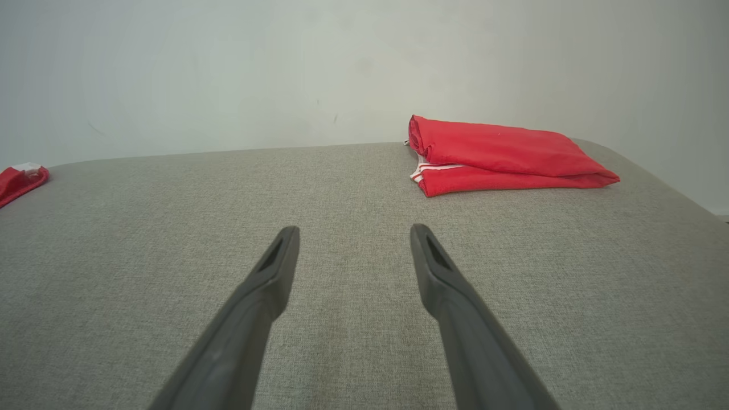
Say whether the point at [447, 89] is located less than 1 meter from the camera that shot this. yes
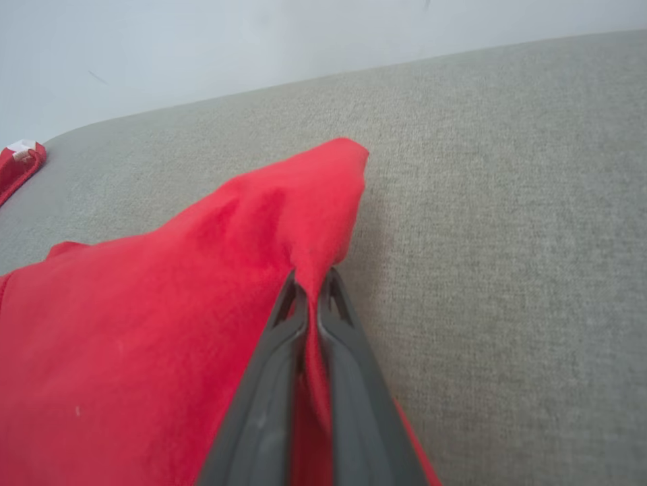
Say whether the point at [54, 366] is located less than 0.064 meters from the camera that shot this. no
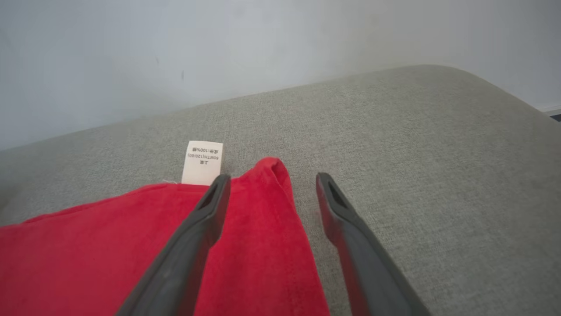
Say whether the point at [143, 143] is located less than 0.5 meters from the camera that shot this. yes
